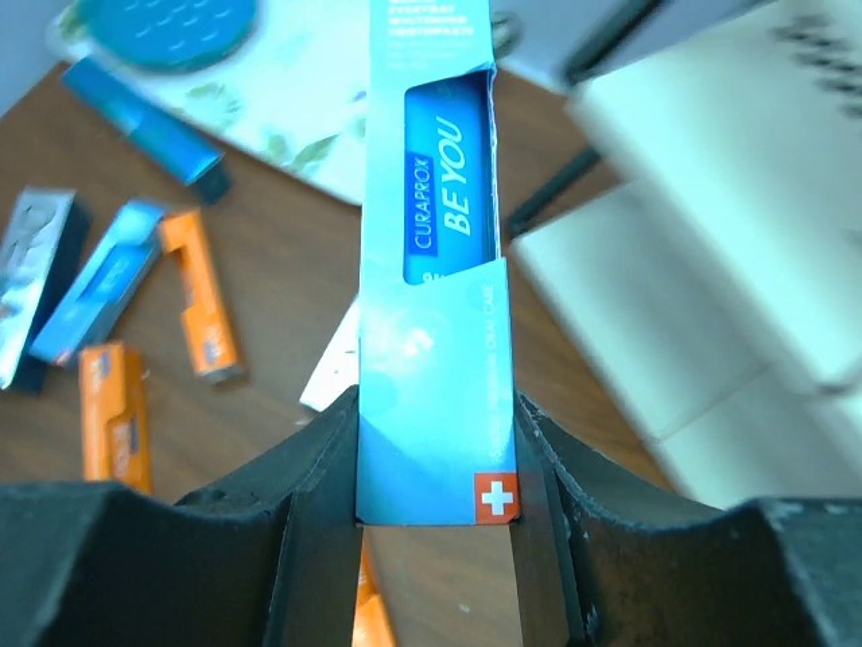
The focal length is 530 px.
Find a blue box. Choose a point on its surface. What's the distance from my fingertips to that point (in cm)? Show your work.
Where the fingertips would meet: pixel (436, 395), depth ≈ 14.9 cm
Blue box: pixel (85, 317), depth ≈ 46.7 cm
Forward = object depth - fingertip depth = 46.7 - 14.9 = 31.8 cm
Right of the fingertips ≈ -31.6 cm
Down from the fingertips ≈ -3.1 cm
Straight-line distance = √(forward² + right² + down²) = √(31.8² + (-31.6)² + (-3.1)²) = 44.9 cm
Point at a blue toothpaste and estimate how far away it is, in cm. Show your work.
Pixel: (447, 182)
Edges: (405, 179), (489, 177)
Size in the image = √((489 - 405)² + (179 - 177)²) = 84 px
Actual size ≈ 2.3 cm
Distance from the camera = focal length · actual size / size in the image = 530 · 2.3 / 84 = 14.5 cm
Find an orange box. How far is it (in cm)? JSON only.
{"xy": [115, 425], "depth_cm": 44.2}
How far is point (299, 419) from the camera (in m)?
0.485
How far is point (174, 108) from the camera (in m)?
0.574
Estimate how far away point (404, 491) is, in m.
0.116
